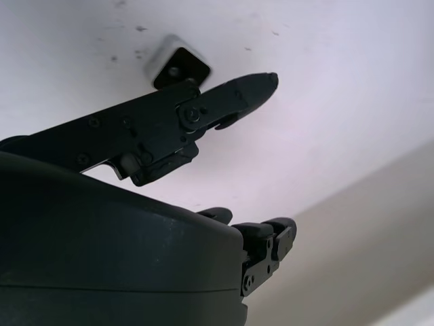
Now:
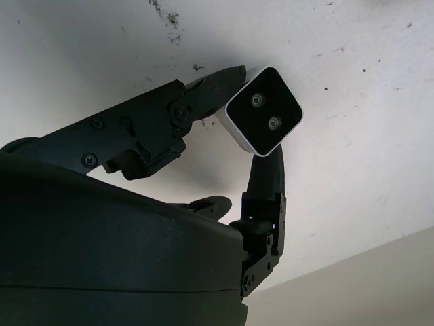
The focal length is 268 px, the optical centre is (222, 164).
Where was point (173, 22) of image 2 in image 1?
out of view
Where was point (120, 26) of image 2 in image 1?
out of view
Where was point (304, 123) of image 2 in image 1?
hidden
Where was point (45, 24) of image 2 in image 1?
out of view
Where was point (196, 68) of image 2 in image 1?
[139, 27]
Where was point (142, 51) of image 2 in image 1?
[91, 10]
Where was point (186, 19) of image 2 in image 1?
out of view
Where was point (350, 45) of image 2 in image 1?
[263, 11]
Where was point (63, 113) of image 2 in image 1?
[22, 66]
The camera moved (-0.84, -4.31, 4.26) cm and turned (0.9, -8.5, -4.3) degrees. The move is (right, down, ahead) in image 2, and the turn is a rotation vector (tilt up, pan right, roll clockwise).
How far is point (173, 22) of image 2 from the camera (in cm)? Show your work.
In image 1: out of view, so can't triangulate
Estimated depth ≈ 14.1 cm
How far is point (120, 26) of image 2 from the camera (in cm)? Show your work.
In image 1: out of view, so can't triangulate
Estimated depth ≈ 13.5 cm
